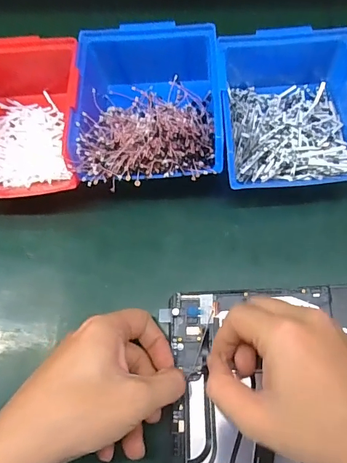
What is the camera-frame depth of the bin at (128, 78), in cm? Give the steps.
Opposite edges: (68, 130), (223, 129)
True size parallel to the image plane: about 13.9 cm
Size in the image = sqrt((223 - 68)^2 + (130 - 129)^2) = 155 px
Focal length: about 390 px
Depth = focal length * true size / size in the image = 390 * 13.9 / 155 = 35.0 cm
